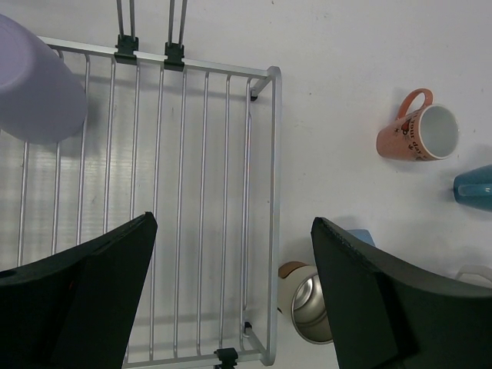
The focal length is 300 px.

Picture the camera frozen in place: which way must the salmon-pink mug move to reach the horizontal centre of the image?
left

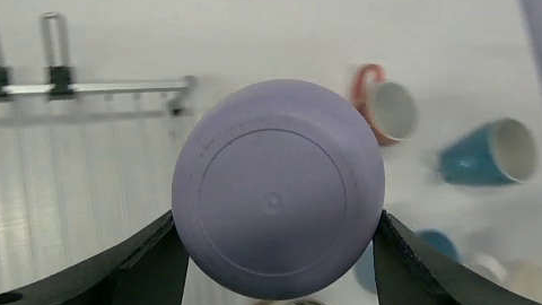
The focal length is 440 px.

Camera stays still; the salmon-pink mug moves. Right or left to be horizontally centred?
left

